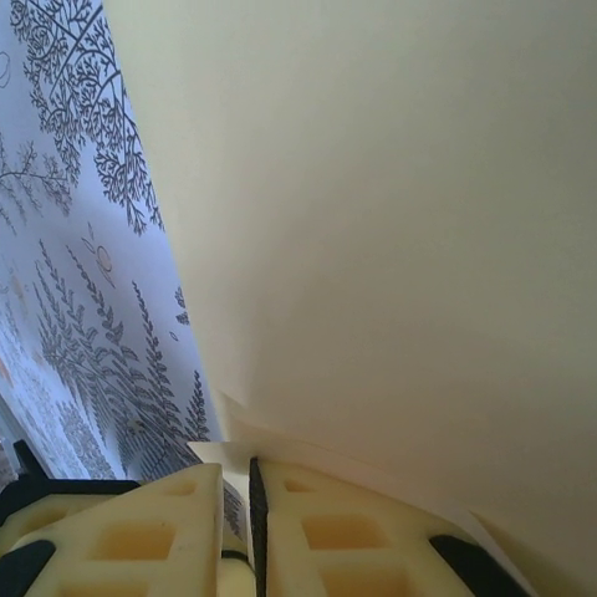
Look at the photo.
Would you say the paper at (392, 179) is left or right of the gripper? Should be right.
